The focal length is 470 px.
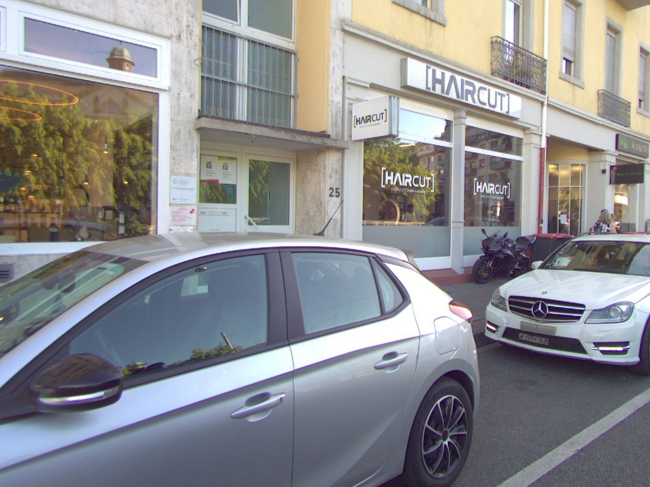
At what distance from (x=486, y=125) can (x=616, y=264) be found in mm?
5022

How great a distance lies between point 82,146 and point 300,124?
5182mm

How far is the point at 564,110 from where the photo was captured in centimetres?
1246

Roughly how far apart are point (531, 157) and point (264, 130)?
7.93 m

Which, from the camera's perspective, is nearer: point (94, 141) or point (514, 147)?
point (94, 141)

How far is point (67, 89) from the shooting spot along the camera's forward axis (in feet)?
20.8

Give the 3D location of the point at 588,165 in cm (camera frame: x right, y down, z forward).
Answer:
(867, -246, 1501)

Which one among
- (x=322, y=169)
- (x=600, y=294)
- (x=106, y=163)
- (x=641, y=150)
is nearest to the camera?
(x=600, y=294)

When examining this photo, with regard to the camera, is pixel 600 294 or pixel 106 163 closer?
pixel 600 294

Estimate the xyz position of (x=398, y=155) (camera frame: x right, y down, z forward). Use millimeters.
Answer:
(2530, -2925, 15994)

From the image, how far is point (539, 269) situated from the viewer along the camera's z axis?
5973 mm

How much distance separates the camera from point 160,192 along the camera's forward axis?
6.10 metres

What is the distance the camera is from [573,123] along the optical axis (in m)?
12.8

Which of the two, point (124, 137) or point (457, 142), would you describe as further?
point (457, 142)

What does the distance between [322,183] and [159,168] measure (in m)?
2.65

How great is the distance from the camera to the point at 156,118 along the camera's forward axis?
241 inches

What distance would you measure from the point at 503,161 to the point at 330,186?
8.44 metres

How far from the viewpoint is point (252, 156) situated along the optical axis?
25.6ft

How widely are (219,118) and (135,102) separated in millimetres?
1998

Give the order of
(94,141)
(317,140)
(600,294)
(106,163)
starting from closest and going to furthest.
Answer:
1. (600,294)
2. (317,140)
3. (106,163)
4. (94,141)

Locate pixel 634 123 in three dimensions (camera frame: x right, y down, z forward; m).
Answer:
(10.66, -3.99, 15.56)

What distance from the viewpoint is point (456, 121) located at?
992cm

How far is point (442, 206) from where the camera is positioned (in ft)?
32.9
